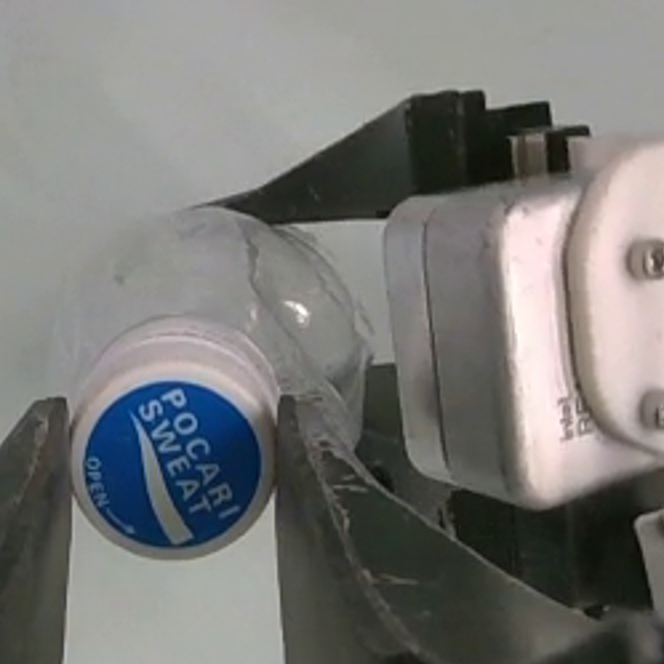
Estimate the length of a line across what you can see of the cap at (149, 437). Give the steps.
Real size ≈ 2.7 cm
Edges: (72, 433), (274, 445)
Apparent size = √((274 − 72)² + (445 − 433)²) = 202 px
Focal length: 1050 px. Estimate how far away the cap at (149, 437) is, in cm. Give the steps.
Depth = focal length × real size ÷ apparent size = 1050 × 2.7 ÷ 202 = 14.0 cm
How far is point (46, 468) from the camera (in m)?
0.12
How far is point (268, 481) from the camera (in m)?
0.14
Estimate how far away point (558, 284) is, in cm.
13.5
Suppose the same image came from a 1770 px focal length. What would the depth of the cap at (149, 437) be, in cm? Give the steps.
Depth = focal length × real size ÷ apparent size = 1770 × 2.7 ÷ 202 = 23.7 cm
